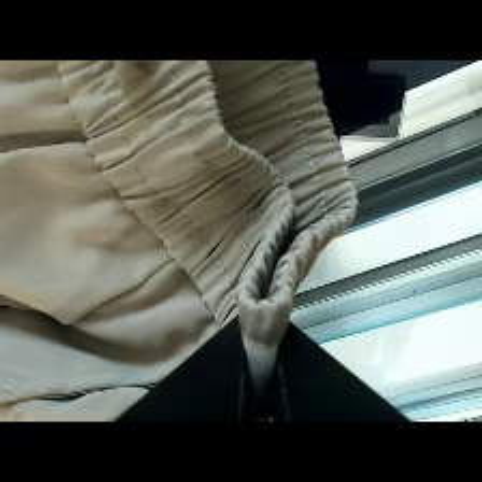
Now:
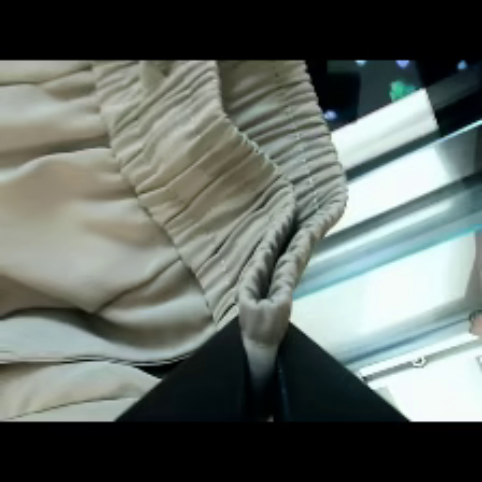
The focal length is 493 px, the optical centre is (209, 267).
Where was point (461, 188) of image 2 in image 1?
out of view
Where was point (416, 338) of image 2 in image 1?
[466, 391]
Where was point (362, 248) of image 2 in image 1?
[413, 285]
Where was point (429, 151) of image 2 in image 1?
out of view
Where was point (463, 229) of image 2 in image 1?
out of view
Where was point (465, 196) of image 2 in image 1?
out of view
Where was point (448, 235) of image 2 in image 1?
out of view
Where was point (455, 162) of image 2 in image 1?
out of view
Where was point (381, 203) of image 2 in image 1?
[441, 236]
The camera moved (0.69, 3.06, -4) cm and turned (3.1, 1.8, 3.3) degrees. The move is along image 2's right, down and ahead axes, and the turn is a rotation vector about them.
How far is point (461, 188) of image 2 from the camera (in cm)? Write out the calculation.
Same point in image 1: out of view, so can't triangulate
Depth by eye ≈ 29.9 cm
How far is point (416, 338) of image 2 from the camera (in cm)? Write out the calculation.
Same point in image 1: (466, 391)
Lens distortion: small
With the camera's turn undone = (466, 391) rotated by (-3.1, -1.8, -3.3) degrees = (458, 403)
Parallax in y = 403 - 338 = 65 px
Pixels from centre = 403 - 267 = 136 px
Depth = (focal length · move down - pixels from centre · move ahead) / parallax = (493 · 3.06 - 136 · (-4)) / 65 = (1508.58 - (-544)) / 65 = 2052.58 / 65 = 31.6 cm
